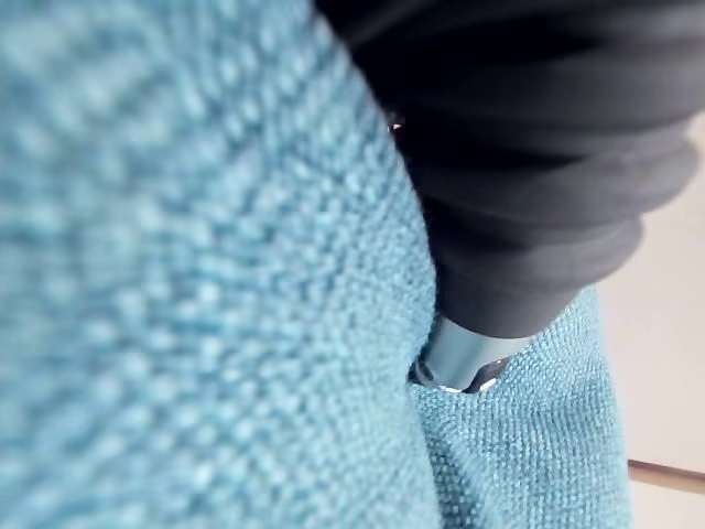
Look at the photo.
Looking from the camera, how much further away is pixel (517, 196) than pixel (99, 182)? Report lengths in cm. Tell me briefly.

Around 2.8 centimeters deeper.

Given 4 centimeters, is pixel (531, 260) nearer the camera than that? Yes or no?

no

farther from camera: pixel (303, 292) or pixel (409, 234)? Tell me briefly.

Pixel (409, 234), I'd say.

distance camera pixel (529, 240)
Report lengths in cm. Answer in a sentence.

It's roughly 7.8 centimeters from the lens.

